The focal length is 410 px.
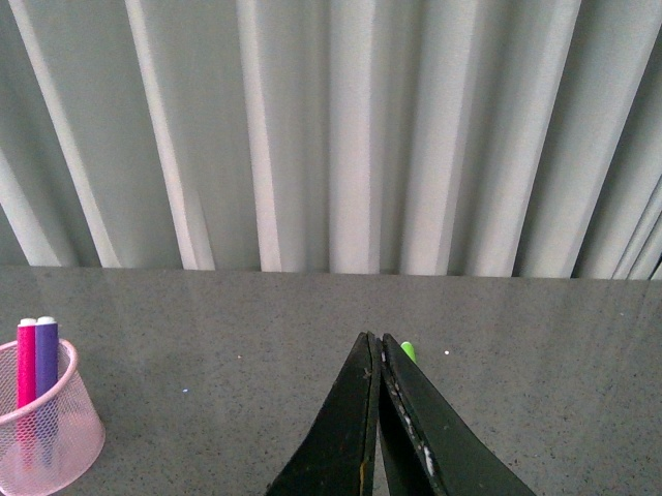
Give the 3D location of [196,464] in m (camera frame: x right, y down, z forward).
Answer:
(-0.118, 0.185, 0.357)

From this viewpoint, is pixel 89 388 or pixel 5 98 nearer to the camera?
pixel 89 388

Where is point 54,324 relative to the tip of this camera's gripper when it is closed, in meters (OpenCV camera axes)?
(-0.238, 0.037, 0.238)

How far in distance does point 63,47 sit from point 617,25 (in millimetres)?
624

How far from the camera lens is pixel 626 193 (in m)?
0.550

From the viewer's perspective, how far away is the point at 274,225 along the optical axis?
59.6 cm

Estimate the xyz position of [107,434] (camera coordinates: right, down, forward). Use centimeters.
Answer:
(-21.1, 17.1, 38.4)

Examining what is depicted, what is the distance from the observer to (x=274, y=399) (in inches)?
16.48

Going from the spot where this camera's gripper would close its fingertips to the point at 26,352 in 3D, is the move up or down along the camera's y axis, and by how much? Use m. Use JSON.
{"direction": "down", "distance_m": 0.058}

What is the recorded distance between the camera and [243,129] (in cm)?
56.7

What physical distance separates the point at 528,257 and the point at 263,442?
476 millimetres

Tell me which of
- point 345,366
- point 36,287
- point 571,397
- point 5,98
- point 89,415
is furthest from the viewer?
point 36,287

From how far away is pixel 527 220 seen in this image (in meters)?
0.609

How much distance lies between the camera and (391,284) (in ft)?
2.003

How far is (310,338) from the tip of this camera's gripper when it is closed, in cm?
41.2

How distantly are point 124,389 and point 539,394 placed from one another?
0.433 metres

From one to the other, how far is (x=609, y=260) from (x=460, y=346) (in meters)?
0.302

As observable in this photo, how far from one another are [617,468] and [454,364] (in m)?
0.165

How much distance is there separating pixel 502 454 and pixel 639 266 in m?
0.422

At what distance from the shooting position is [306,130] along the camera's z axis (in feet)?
1.849

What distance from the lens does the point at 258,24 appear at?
451 mm

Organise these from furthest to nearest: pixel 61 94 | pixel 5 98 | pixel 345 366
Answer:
pixel 5 98 → pixel 61 94 → pixel 345 366

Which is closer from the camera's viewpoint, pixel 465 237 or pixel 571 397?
pixel 571 397

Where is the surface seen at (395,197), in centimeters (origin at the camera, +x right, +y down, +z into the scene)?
(9.5, -8.2, 61.3)

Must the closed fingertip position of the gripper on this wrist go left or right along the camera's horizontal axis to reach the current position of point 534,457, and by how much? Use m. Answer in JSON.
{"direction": "right", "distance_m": 0.171}

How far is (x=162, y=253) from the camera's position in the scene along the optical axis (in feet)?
2.253

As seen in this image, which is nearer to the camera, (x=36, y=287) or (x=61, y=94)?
(x=61, y=94)
